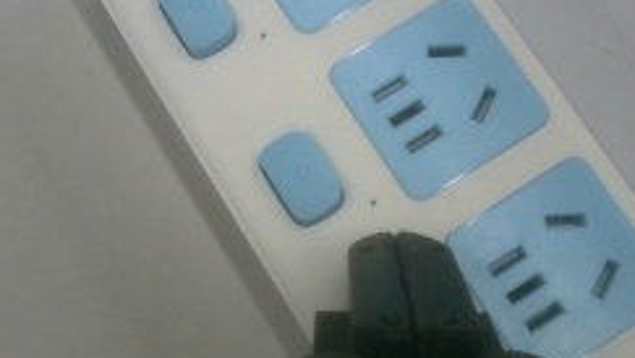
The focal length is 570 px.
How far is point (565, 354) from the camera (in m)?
0.109
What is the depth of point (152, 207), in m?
0.142
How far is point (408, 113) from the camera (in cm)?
11.5
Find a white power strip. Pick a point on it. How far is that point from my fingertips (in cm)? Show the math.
Where the fingertips would meet: pixel (389, 275), depth ≈ 11.2 cm
White power strip: pixel (374, 116), depth ≈ 11.5 cm
Forward = object depth − fingertip depth = 11.5 − 11.2 = 0.3 cm
Right of the fingertips ≈ -0.3 cm
Down from the fingertips ≈ -3.2 cm
Straight-line distance = √(forward² + right² + down²) = √(0.3² + (-0.3)² + (-3.2)²) = 3.2 cm
